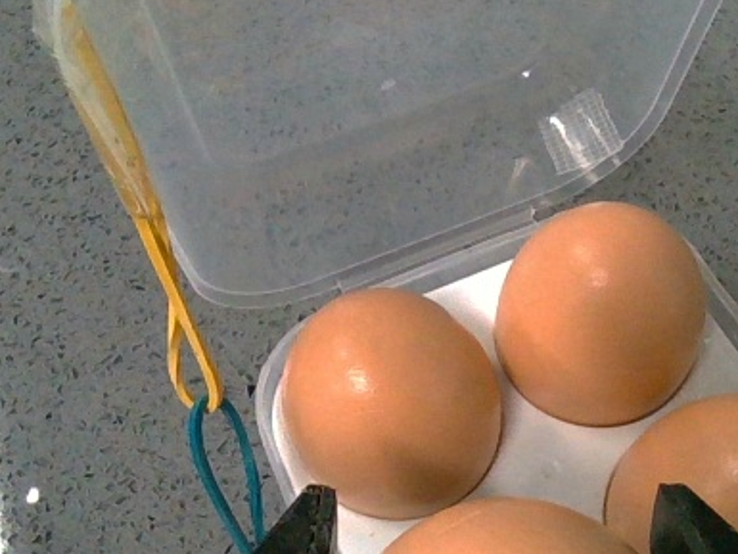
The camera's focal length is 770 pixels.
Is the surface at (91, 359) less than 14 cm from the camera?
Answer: Nope.
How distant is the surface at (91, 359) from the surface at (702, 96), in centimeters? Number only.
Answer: 19.8
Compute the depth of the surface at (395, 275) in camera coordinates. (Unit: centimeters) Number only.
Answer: 16.9
